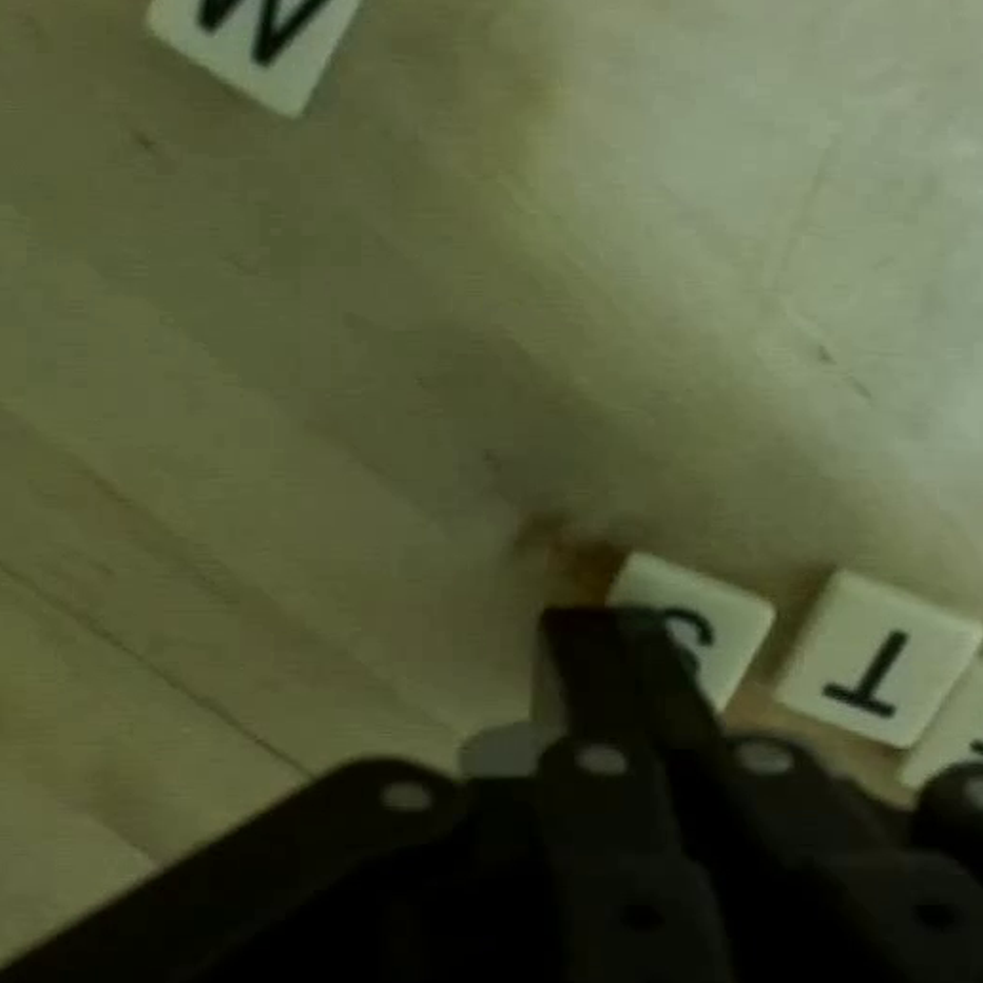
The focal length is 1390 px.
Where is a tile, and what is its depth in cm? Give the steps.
Pixel: (885, 643)
Opposite edges: (800, 631), (948, 690)
Apparent span = √((948 - 800)² + (690 - 631)²) = 159 px
True span ≈ 1.9 cm
Depth = focal length · true span / apparent span = 1390 · 1.9 / 159 = 16.6 cm
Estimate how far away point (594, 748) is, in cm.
12.9
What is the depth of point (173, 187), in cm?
15.9
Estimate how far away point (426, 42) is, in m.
0.147
